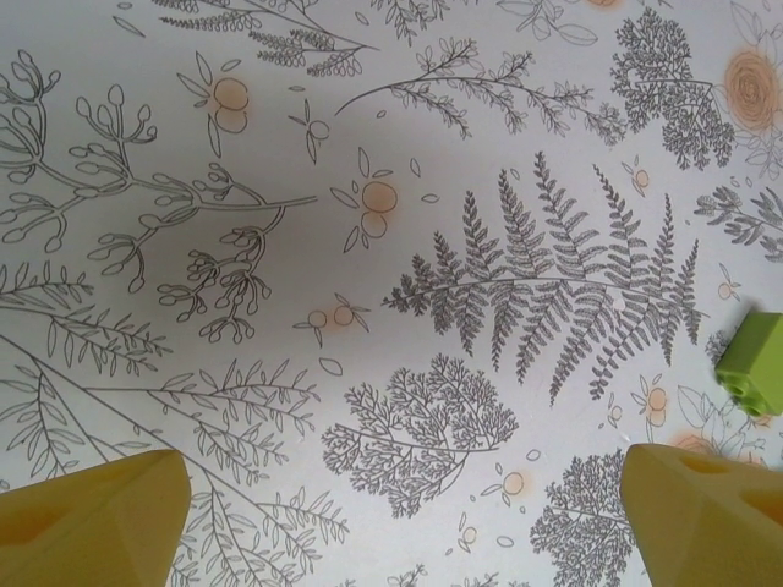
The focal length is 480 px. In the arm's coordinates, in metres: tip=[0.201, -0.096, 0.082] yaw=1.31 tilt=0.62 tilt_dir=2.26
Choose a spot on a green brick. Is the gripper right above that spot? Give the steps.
Green brick: pixel (749, 369)
Where the gripper would land: (322, 405)
Offset right in the picture ≈ 0.191 m
Offset up in the picture ≈ 0.002 m
Picture right, in the arm's axes = (cos(yaw), sin(yaw)) = (cos(1.31), sin(1.31)) = (0.258, 0.966)
Picture up, in the arm's axes = (-sin(yaw), cos(yaw)) = (-0.966, 0.258)
Move = offset right × picture right + offset up × picture up = 0.191 × (0.258, 0.966) + 0.002 × (-0.966, 0.258) = (0.047, 0.185) m
Goal = tip + move = (0.201, -0.096) + (0.047, 0.185) = (0.248, 0.089) m
Distance to move = √(0.047² + 0.185²) = 0.191 m
Lined up (within 0.02 m)? 0.191 ≥ 0.02, so no
